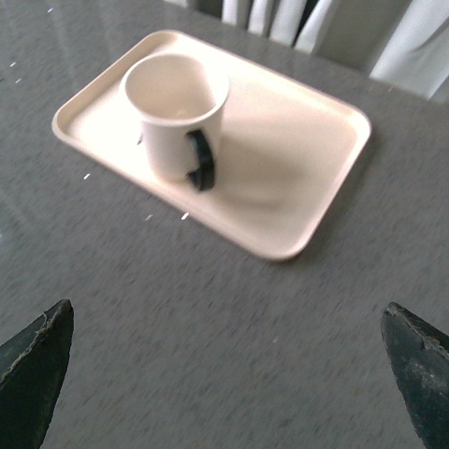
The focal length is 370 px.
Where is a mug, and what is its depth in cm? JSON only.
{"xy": [177, 94], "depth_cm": 35.2}
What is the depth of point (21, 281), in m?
0.326
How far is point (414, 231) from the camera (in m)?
0.356
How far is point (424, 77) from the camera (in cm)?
42.6
